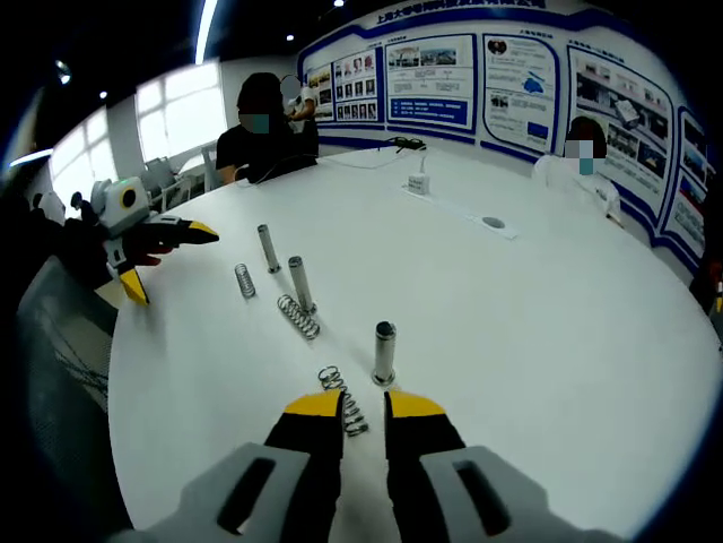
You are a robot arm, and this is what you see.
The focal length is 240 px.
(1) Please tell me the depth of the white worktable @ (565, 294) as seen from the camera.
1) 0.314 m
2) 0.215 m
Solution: 2) 0.215 m
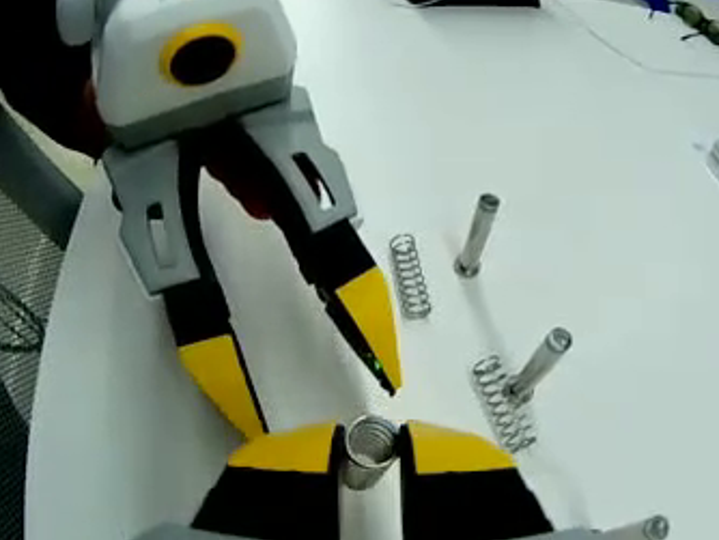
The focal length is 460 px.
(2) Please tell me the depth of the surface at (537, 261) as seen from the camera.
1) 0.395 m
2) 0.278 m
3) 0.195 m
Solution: 2) 0.278 m
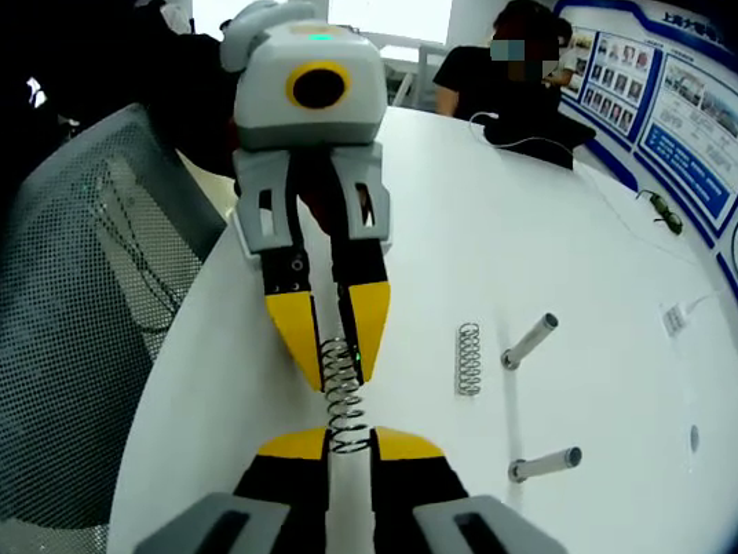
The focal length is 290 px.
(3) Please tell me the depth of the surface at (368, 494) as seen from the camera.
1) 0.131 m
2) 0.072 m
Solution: 1) 0.131 m
